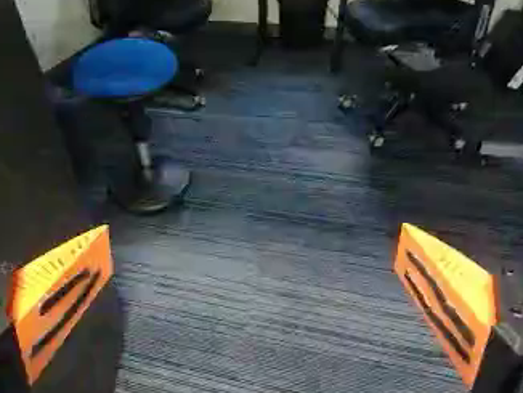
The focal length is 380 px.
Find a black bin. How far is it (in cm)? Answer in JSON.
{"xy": [304, 12], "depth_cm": 256.3}
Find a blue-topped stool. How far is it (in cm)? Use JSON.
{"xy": [125, 69], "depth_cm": 113.6}
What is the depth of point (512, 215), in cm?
134.8
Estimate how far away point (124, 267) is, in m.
1.220
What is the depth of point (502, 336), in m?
0.112
